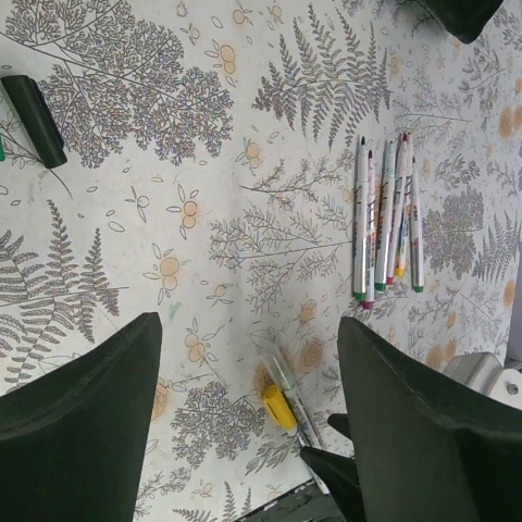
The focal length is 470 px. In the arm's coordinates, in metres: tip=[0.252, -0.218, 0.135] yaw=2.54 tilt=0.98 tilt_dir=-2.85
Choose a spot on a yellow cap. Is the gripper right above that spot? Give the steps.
Yellow cap: pixel (274, 399)
Where the gripper would land: (86, 271)
Gap right in the image ≈ 0.131 m
Gap up in the image ≈ -0.109 m
Image right, in the arm's axes = (cos(yaw), sin(yaw)) = (cos(2.54), sin(2.54)) = (-0.824, 0.566)
Image up, in the arm's axes = (-sin(yaw), cos(yaw)) = (-0.566, -0.824)
Move = gap right × image right + gap up × image up = 0.131 × (-0.824, 0.566) + (-0.109) × (-0.566, -0.824) = (-0.046, 0.164) m
Target = tip + move = (0.252, -0.218) + (-0.046, 0.164) = (0.206, -0.054) m
Distance to move = √((-0.046)² + 0.164²) = 0.170 m
Lined up (within 0.02 m)? 0.170 ≥ 0.02, so no
